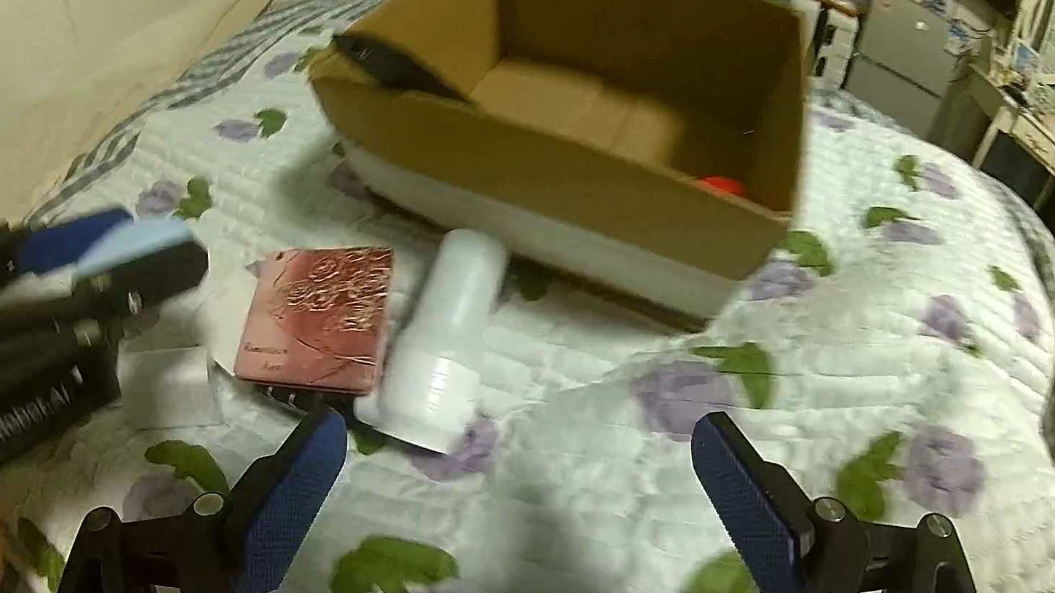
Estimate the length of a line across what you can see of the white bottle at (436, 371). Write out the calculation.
Physical span: about 9.8 cm
Edges: (399, 440), (504, 247)
Span in pixels = sqrt((504 - 399)^2 + (440 - 247)^2) = 220 px
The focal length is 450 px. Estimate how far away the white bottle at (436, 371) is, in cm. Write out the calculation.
Distance from the camera = focal length * physical span / span in pixels = 450 * 9.8 / 220 = 20.0 cm
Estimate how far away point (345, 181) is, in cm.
27.8
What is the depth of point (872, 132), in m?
0.294
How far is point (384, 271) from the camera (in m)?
0.189
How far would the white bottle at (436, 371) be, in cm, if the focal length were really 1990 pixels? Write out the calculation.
Distance from the camera = focal length * physical span / span in pixels = 1990 * 9.8 / 220 = 88.6 cm
